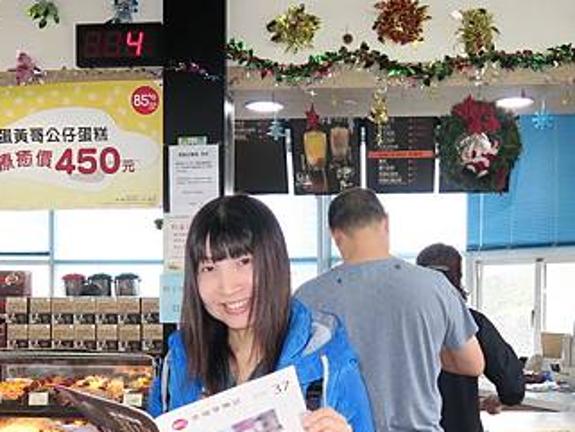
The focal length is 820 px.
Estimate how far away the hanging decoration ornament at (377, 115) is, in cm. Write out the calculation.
Edge pixels: (375, 89), (382, 142)
Physical span ≈ 26.2 cm
Apparent span = √((382 - 375)² + (142 - 89)²) = 53 px
Depth = focal length · physical span / apparent span = 820 · 26.2 / 53 = 405.4 cm
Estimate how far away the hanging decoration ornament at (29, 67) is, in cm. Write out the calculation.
Edge pixels: (23, 51), (23, 84)
Physical span ≈ 16.1 cm
Apparent span = 84 - 51 = 33 px
Depth = focal length · physical span / apparent span = 820 · 16.1 / 33 = 400.1 cm
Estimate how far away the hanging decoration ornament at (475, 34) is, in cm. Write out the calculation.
Edge pixels: (477, 7), (477, 55)
Physical span ≈ 22.8 cm
Apparent span = 55 - 7 = 48 px
Depth = focal length · physical span / apparent span = 820 · 22.8 / 48 = 389.5 cm
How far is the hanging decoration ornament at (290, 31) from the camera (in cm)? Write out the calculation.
Edge pixels: (276, 44), (314, 14)
Physical span ≈ 23.5 cm
Apparent span = √((314 - 276)² + (44 - 14)²) = 48 px
Depth = focal length · physical span / apparent span = 820 · 23.5 / 48 = 401.5 cm
